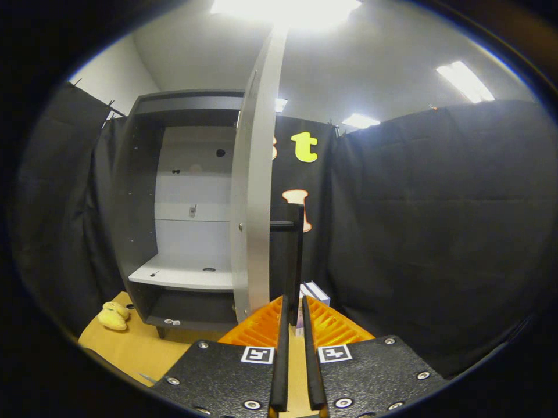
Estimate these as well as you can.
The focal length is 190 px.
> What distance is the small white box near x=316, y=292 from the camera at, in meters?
About 0.587 meters
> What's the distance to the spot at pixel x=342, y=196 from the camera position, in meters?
About 1.233 meters
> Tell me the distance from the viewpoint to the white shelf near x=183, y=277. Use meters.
About 0.501 meters
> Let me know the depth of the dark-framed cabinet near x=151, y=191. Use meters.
About 0.640 meters
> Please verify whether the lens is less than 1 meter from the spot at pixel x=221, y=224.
Yes
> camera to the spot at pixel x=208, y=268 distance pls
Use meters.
About 0.597 meters
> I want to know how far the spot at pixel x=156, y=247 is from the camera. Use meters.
About 0.666 meters
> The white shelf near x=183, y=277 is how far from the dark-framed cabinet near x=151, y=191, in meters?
About 0.410 meters
